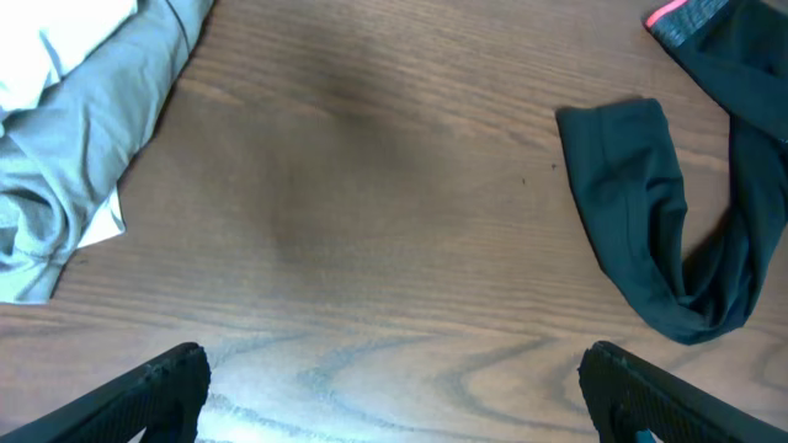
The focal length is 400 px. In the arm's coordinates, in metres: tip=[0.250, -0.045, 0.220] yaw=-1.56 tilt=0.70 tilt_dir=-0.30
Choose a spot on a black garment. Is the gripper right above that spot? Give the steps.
Black garment: at (693, 299)
Spot straight below the gripper: (320, 322)
Gap right in the image ≈ 0.339 m
Gap up in the image ≈ 0.021 m
Image right, in the arm's axes = (cos(yaw), sin(yaw)) = (cos(-1.56), sin(-1.56)) = (0.011, -1.000)
Image up, in the arm's axes = (-sin(yaw), cos(yaw)) = (1.000, 0.011)
Move = gap right × image right + gap up × image up = 0.339 × (0.011, -1.000) + 0.021 × (1.000, 0.011) = (0.025, -0.339) m
Goal = tip + move = (0.250, -0.045) + (0.025, -0.339) = (0.275, -0.384) m
Length of the move = √(0.025² + (-0.339)²) = 0.340 m
Lined up (within 0.02 m)? 0.340 ≥ 0.02, so no
